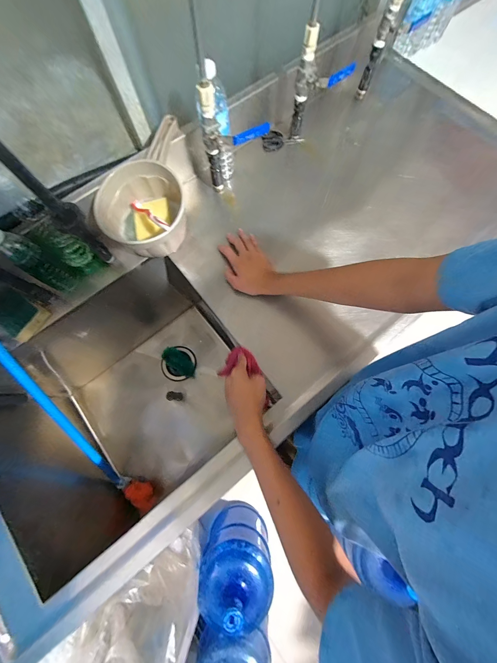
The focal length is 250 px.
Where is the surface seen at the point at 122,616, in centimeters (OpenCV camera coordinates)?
(-27.4, 61.8, 54.1)

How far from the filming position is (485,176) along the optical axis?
25.21 inches

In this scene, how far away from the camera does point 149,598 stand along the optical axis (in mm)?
564

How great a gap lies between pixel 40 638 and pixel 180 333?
68.8 centimetres

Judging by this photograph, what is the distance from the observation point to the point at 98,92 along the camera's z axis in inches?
19.24

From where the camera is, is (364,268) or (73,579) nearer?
(364,268)

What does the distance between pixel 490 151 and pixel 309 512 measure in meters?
0.95

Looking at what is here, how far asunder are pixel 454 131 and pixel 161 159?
76.5 centimetres

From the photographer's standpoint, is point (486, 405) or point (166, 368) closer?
point (486, 405)

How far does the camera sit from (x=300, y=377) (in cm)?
54.8

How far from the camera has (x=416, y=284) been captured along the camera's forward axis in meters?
0.33

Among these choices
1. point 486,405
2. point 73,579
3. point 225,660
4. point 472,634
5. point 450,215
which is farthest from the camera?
point 225,660

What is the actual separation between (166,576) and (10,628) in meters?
0.31

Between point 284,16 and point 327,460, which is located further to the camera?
point 284,16

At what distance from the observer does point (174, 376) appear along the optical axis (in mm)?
848

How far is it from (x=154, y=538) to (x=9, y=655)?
10.07 inches

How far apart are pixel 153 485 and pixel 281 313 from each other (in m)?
0.62

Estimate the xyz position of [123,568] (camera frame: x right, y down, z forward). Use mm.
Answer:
(-208, 395, 415)

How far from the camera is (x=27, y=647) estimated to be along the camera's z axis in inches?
15.32

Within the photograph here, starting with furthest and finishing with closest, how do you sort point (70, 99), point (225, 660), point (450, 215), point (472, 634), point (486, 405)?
point (225, 660), point (450, 215), point (70, 99), point (486, 405), point (472, 634)

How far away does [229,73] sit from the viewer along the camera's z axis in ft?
2.11

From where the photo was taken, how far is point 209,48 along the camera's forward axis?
2.005 ft

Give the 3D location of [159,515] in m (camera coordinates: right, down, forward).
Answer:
(-0.154, 0.319, 0.431)
